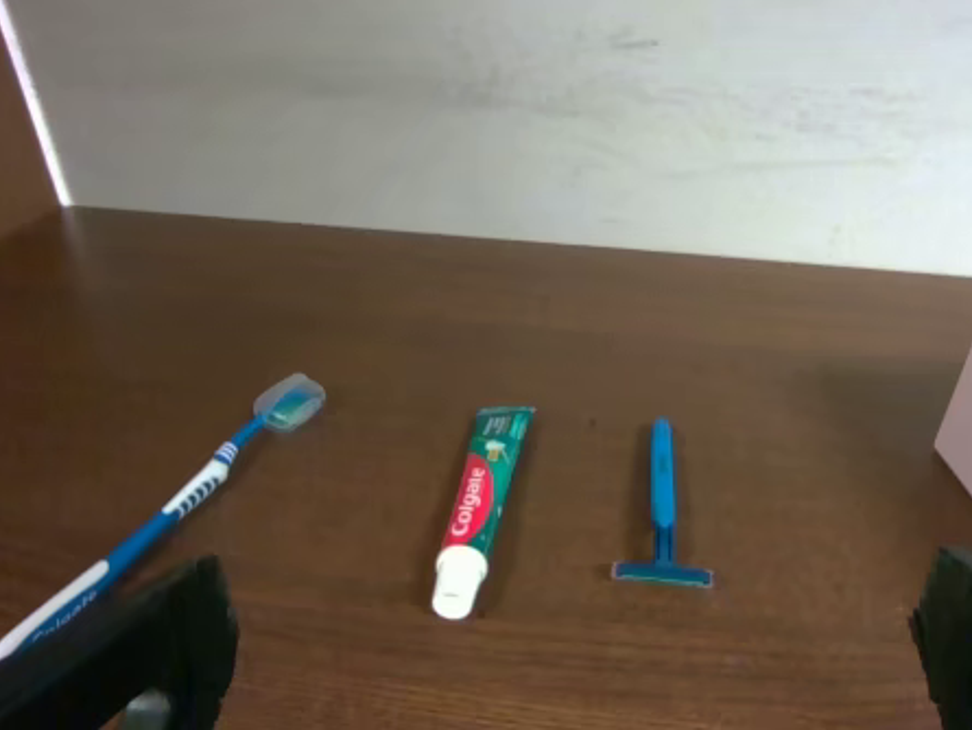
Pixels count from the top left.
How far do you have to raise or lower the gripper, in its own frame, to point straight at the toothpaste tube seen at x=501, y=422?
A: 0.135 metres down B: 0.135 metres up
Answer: A
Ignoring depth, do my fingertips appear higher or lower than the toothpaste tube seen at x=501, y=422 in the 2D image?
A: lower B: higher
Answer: A
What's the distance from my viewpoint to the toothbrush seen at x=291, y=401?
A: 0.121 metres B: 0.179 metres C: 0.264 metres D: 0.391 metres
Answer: D
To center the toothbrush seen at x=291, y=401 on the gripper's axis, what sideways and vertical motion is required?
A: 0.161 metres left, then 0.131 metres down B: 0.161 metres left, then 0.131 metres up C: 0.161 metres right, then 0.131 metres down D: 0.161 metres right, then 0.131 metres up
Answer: A
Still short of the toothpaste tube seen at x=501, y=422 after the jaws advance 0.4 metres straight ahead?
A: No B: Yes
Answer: A
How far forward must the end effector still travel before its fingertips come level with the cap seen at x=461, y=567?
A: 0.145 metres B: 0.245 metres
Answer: A
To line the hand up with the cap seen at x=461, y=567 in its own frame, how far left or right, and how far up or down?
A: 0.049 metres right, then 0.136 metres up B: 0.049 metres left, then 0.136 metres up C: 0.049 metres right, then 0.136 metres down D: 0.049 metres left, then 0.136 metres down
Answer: D
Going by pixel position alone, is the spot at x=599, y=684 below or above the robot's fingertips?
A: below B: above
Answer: A
